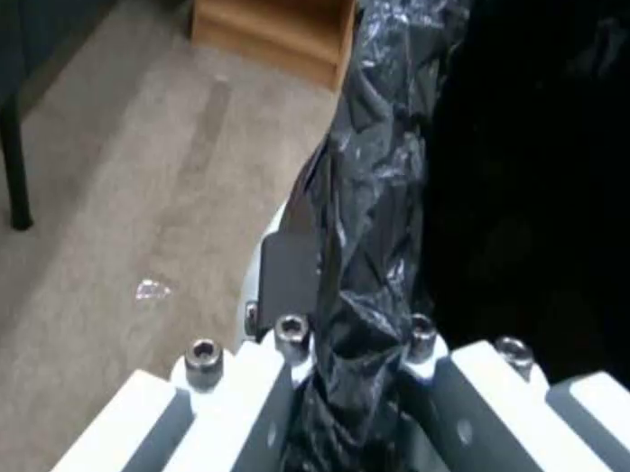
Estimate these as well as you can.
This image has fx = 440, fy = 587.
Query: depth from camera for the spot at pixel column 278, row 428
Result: 8.5 cm
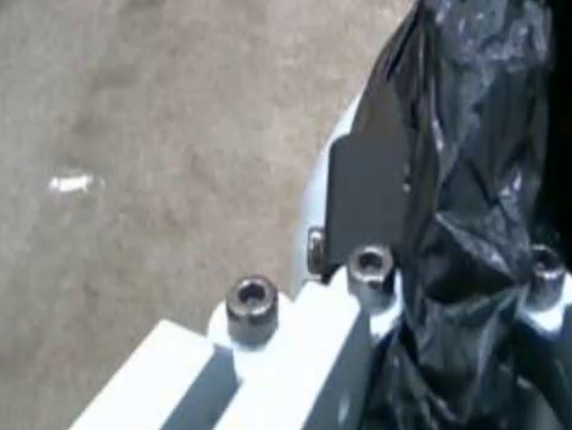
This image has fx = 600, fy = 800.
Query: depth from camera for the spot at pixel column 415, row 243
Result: 9.4 cm
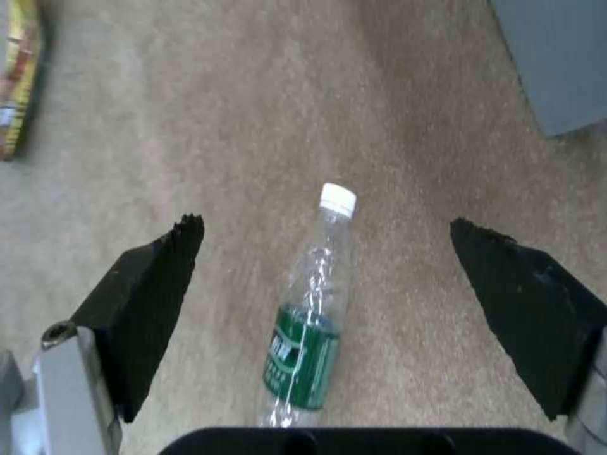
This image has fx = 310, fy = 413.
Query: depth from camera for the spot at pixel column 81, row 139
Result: 39.3 cm
